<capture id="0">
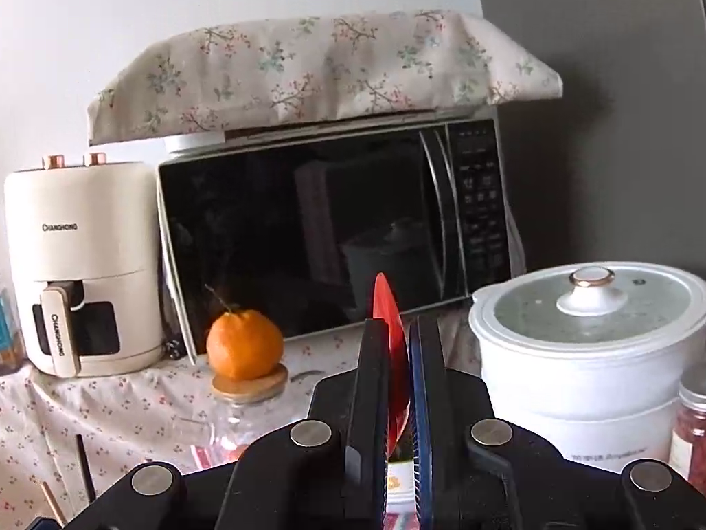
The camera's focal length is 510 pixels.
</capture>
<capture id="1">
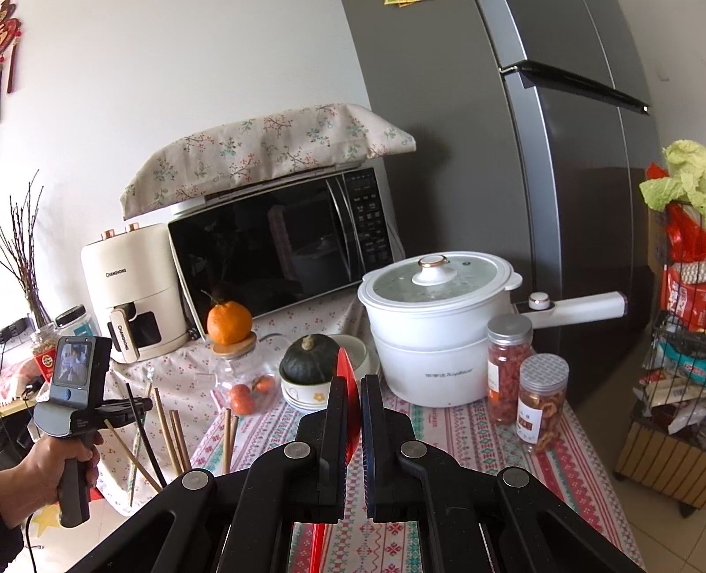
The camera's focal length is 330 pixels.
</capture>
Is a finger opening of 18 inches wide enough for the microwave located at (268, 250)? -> yep
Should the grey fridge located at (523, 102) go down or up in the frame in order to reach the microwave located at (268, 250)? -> down
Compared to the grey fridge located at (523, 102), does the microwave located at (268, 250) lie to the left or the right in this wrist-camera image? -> left
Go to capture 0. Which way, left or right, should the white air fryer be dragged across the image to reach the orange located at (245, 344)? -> right
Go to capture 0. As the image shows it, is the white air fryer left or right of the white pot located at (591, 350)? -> left
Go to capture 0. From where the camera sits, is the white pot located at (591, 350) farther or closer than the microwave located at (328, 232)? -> closer
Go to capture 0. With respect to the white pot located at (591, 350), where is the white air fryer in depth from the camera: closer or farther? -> farther
